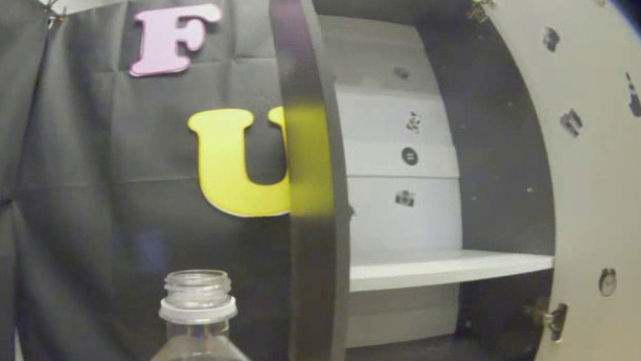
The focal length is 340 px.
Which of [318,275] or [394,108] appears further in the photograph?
[394,108]

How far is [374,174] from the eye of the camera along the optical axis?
674mm

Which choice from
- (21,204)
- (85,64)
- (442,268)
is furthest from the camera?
(85,64)

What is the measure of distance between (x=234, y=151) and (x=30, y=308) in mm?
728

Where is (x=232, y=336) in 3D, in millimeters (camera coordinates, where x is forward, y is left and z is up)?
(696, 190, -421)

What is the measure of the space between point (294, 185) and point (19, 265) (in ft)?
2.45

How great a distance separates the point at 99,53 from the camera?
83.7cm

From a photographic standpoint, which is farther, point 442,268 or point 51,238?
point 51,238

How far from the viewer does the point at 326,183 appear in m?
0.38

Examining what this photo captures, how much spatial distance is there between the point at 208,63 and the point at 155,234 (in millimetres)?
586

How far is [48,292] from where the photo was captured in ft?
1.91

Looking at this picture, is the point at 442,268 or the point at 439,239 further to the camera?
the point at 439,239

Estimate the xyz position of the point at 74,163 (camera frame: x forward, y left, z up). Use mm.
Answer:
(698, 626, 73)

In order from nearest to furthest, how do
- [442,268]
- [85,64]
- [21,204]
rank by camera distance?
[442,268] → [21,204] → [85,64]

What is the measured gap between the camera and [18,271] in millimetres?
564

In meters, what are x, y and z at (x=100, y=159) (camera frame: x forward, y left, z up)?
(0.729, 0.557, 0.081)

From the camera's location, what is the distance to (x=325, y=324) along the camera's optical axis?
0.37 meters

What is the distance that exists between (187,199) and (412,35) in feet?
2.51

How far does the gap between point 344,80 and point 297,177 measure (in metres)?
0.30

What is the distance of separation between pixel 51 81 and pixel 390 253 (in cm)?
108.7

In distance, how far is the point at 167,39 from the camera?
0.90 metres

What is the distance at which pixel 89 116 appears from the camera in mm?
760

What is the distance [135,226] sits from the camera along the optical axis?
0.70 metres
